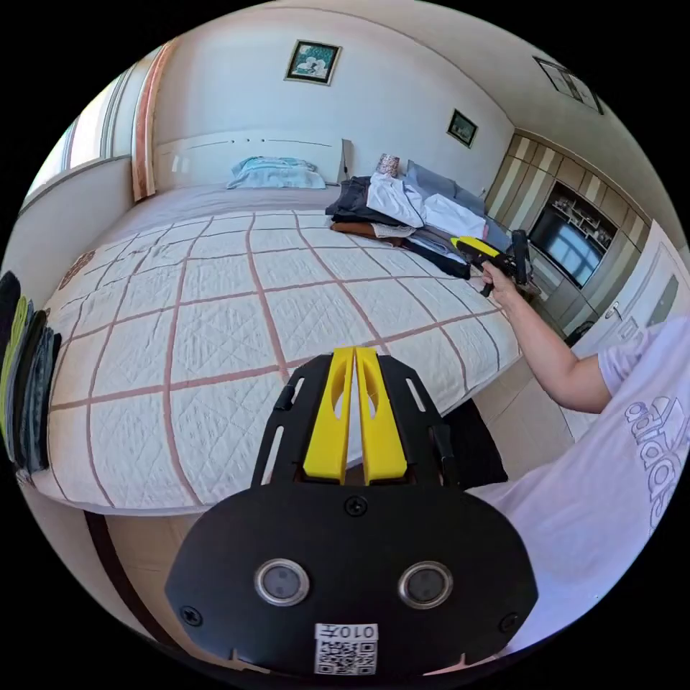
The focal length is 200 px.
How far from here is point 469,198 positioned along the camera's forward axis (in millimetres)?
2139

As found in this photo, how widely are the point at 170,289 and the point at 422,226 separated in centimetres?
77.5

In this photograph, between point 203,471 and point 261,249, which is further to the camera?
point 261,249

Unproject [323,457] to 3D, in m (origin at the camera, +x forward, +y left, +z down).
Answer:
(0.066, 0.008, 0.037)

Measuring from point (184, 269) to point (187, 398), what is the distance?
0.362 meters

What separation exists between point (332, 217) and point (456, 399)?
723mm

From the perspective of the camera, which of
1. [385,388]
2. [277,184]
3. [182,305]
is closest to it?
[385,388]

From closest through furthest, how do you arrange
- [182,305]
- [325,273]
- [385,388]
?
[385,388], [182,305], [325,273]

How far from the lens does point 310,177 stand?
1.264 metres

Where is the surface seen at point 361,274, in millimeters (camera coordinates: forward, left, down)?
(490, -37, -197)

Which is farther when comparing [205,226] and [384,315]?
[205,226]

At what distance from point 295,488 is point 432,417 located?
0.059m

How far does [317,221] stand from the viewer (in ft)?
2.349

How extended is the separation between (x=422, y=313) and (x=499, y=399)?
115.3 centimetres

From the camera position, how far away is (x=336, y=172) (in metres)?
1.523

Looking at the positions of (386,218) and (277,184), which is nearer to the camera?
(386,218)

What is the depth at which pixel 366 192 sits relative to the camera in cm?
60.7

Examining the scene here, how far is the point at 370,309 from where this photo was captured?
0.403 metres

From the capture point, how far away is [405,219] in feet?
1.932

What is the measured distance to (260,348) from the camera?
28.8cm

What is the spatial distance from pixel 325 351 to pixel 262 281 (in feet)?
0.739

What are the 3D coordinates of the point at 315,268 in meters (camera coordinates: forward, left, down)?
(0.466, 0.077, -0.204)

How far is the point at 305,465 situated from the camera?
6.3 cm
